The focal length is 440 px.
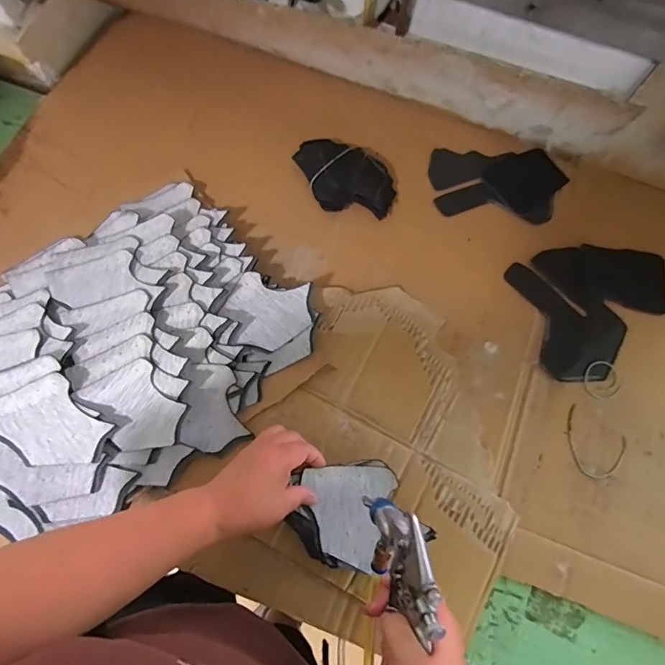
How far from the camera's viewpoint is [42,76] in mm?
690

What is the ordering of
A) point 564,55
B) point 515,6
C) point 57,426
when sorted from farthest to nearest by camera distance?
point 564,55, point 515,6, point 57,426

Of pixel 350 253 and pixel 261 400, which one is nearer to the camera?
pixel 261 400

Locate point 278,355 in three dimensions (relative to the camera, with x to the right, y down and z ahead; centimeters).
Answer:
(-6.9, 3.0, 56.6)

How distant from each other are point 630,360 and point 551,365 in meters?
0.109

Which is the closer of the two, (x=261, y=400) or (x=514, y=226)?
(x=261, y=400)

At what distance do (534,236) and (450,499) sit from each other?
39.2 cm

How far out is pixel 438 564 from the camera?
0.514 meters

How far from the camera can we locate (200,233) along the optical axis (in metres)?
0.595

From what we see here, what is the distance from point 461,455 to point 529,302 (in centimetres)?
23.2

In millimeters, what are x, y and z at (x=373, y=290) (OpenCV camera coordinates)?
(57, -57, 614)

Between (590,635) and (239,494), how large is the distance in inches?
17.70

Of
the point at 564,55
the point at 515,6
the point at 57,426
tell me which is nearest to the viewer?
the point at 57,426

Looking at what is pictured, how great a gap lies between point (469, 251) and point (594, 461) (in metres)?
0.319

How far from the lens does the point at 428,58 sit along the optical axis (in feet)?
1.923

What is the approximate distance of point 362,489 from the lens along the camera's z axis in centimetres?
47.6

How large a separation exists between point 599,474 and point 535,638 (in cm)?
20.7

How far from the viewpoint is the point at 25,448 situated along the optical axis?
0.488m

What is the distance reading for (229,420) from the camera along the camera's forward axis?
0.535 metres

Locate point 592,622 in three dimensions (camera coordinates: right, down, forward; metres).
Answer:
(0.305, 0.340, 0.521)

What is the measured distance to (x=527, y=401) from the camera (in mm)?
580

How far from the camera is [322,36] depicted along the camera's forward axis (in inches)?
24.16

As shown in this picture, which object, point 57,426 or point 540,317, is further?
point 540,317
